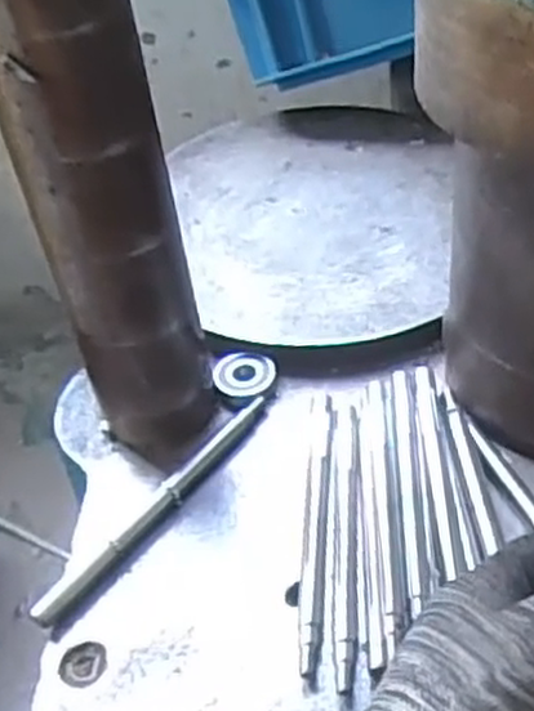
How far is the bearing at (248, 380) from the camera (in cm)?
53.4
